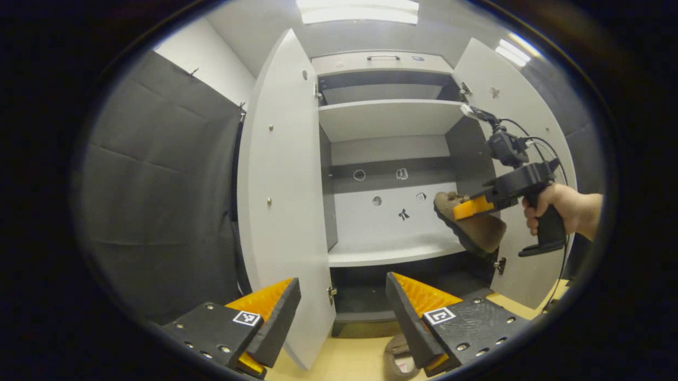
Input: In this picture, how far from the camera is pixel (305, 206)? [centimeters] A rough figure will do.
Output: 28 cm
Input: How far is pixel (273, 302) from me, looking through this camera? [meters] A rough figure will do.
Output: 0.09 m
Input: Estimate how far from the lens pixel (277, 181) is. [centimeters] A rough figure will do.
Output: 20 cm
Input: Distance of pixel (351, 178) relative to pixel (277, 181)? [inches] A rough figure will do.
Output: 18 in
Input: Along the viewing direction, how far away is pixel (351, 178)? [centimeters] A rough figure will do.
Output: 64 cm
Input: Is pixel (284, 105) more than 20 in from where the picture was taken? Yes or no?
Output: no
